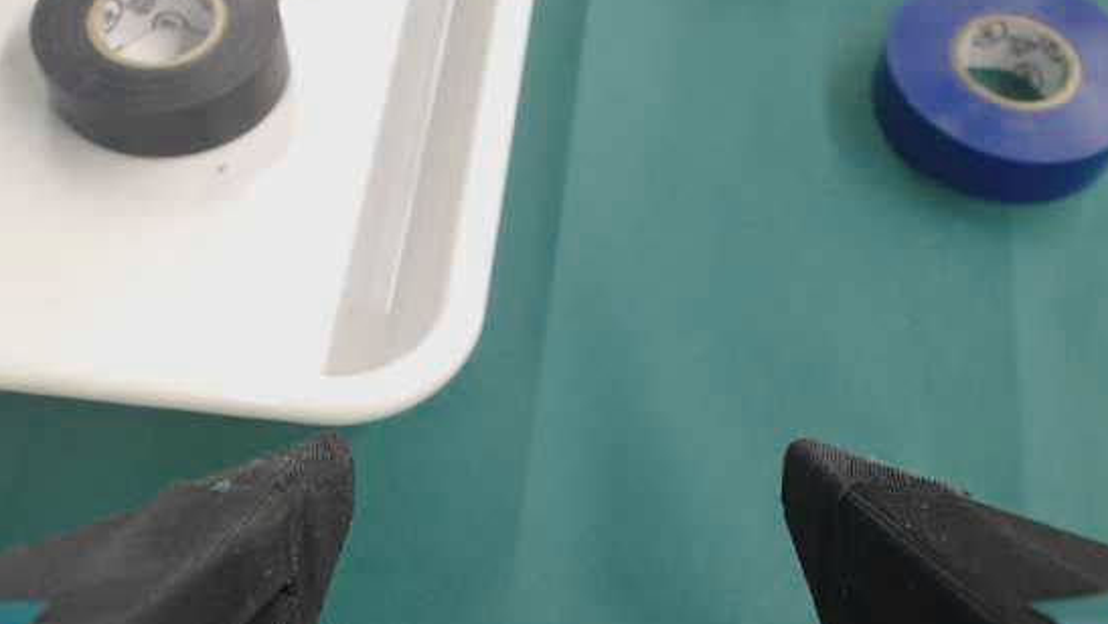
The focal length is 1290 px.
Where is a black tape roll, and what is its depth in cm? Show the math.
Position in the image: (159, 43)
Endpoints: (33, 48), (284, 48)
Apparent size = 284 − 33 = 251 px
Actual size ≈ 6.6 cm
Distance from the camera = focal length × actual size ÷ apparent size = 1290 × 6.6 ÷ 251 = 33.9 cm
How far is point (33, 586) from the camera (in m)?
0.107
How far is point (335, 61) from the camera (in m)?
0.373
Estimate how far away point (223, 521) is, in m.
0.126
